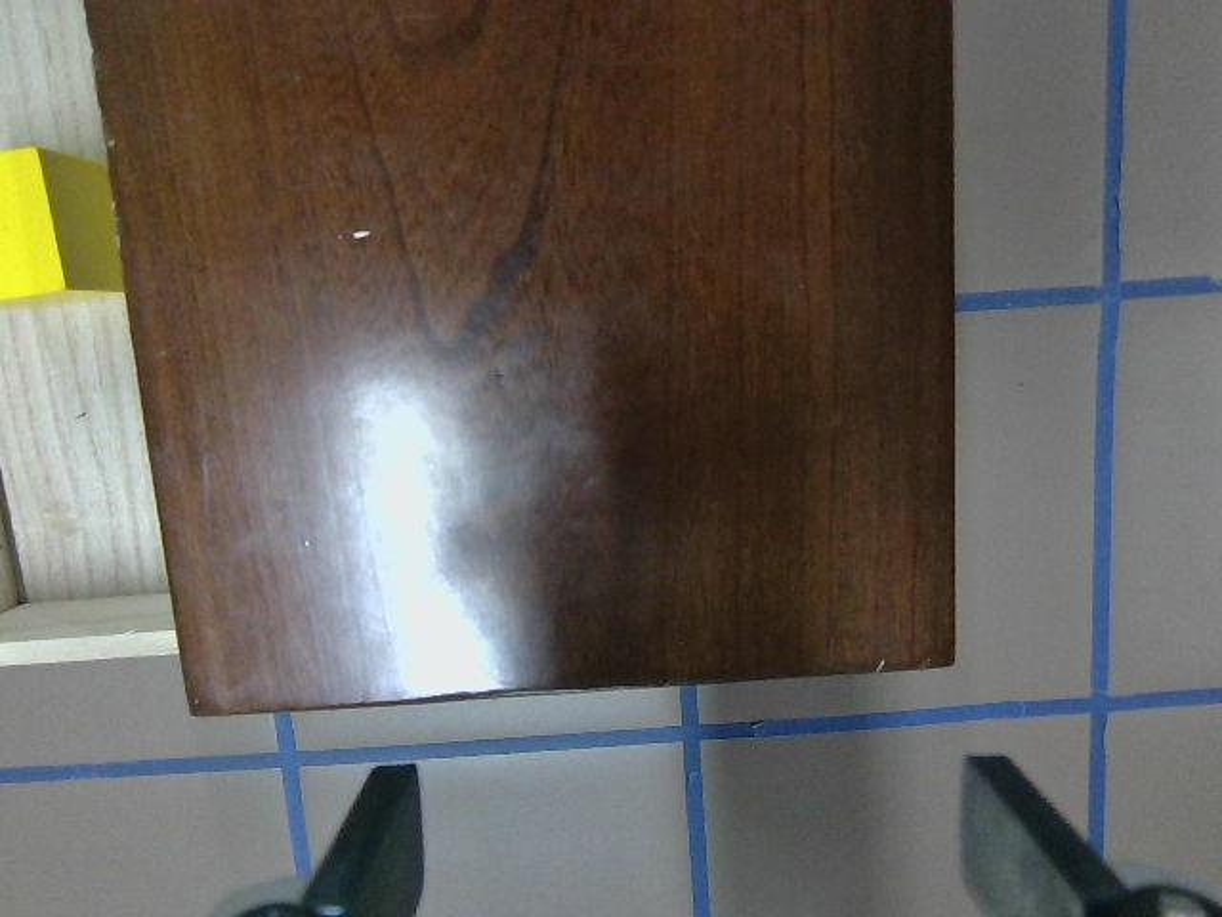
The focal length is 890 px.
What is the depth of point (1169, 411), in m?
0.496
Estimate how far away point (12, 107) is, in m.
0.352
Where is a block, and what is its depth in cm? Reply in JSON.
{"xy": [58, 214], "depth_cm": 31.5}
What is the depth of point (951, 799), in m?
0.533
